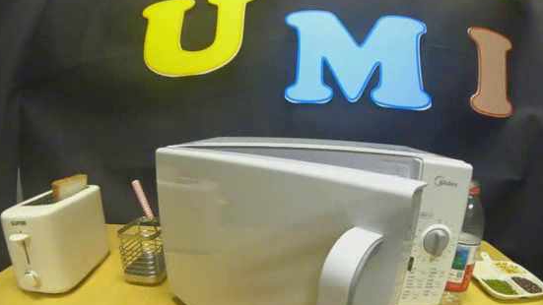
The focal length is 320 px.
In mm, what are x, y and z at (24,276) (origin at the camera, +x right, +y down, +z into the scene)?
(-427, 199, 392)

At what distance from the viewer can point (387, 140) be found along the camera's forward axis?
2.473 feet

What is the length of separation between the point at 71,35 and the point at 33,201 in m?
0.72

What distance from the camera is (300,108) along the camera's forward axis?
0.79 meters

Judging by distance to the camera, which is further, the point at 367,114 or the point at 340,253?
the point at 367,114

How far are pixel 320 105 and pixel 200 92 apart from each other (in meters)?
0.30

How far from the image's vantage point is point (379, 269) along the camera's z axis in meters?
0.17

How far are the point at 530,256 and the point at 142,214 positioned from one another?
3.610 feet

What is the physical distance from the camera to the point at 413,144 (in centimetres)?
74.2

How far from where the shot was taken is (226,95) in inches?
32.09

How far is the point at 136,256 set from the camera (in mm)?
509

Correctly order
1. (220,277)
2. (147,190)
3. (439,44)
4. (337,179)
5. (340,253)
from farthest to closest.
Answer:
(147,190), (439,44), (220,277), (337,179), (340,253)

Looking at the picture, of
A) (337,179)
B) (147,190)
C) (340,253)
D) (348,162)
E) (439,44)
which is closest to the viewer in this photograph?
(340,253)

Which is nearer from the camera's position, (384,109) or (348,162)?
(348,162)

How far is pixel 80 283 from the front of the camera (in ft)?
1.49

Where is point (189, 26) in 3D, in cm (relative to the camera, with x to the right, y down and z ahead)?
(-22.0, -42.6, 83.0)

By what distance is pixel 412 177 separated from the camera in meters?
0.36

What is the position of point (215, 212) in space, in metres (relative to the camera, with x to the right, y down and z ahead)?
(-0.054, 0.063, 0.299)

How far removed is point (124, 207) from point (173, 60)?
0.49 metres

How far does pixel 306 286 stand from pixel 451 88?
735mm

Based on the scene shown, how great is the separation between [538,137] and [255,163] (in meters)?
0.81

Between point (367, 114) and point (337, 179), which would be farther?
point (367, 114)

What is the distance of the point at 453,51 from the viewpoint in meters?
0.72
